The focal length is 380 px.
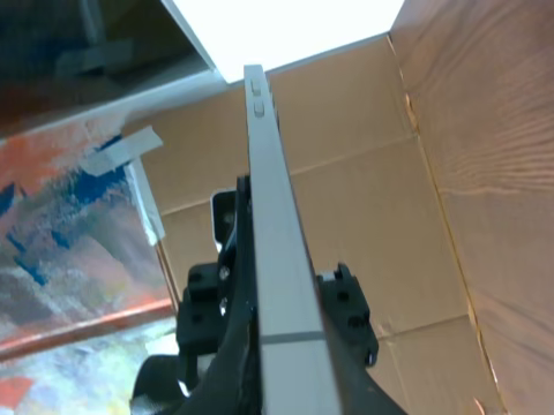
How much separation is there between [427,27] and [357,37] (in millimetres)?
196

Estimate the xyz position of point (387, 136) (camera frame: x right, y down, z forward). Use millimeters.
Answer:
(227, -146, 774)

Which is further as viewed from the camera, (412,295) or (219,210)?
(412,295)

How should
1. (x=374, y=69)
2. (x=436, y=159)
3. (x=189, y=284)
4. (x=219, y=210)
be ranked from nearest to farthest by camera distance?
(x=189, y=284) → (x=219, y=210) → (x=436, y=159) → (x=374, y=69)

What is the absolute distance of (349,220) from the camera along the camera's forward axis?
0.79 m

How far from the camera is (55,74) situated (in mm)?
806

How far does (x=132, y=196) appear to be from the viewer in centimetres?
80.5

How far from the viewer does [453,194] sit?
68.9 cm

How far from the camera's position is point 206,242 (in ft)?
2.62

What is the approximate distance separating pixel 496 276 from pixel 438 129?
0.27 m

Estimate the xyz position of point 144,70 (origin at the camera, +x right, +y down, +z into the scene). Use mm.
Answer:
(-283, -293, 792)

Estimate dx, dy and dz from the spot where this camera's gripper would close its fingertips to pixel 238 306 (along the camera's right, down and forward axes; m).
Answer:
(-0.014, 0.008, 0.064)

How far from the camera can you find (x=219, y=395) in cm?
6.3

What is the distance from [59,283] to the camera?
32.57 inches

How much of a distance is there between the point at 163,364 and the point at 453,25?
54.1 centimetres

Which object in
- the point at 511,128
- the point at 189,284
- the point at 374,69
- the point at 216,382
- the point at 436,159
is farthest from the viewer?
the point at 374,69

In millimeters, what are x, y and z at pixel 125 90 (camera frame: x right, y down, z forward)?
(-327, -253, 796)

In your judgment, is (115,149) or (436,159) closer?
(436,159)

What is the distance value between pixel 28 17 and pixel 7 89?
16.4 centimetres

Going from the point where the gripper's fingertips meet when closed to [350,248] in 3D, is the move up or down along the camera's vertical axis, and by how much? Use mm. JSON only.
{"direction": "down", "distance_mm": 51}

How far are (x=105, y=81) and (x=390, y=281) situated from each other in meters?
0.74

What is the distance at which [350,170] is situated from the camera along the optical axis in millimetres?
782

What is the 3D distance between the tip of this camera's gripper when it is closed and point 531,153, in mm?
453

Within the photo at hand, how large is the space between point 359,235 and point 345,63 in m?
0.36

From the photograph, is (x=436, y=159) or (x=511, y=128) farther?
(x=436, y=159)

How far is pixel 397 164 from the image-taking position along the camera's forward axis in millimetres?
774

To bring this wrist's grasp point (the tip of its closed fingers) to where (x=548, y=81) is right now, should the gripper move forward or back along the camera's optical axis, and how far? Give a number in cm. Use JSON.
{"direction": "forward", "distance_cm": 27.3}
